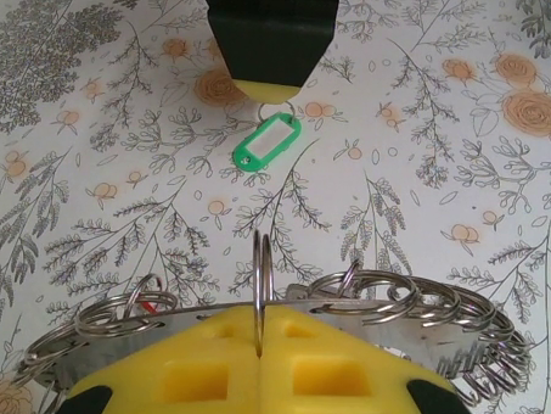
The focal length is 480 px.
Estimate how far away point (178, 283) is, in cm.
24.3
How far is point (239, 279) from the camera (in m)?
0.24
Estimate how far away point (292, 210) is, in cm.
26.5
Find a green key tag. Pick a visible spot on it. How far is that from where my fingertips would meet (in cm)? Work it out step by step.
Where the fingertips would meet: at (258, 330), depth ≈ 9.4 cm
Green key tag: at (276, 134), depth ≈ 29.6 cm
Ahead = object depth − fingertip depth = 29.6 − 9.4 = 20.2 cm
Right of the fingertips ≈ 1.5 cm
Down from the fingertips ≈ -4.8 cm
Distance = √(ahead² + right² + down²) = √(20.2² + 1.5² + (-4.8)²) = 20.8 cm
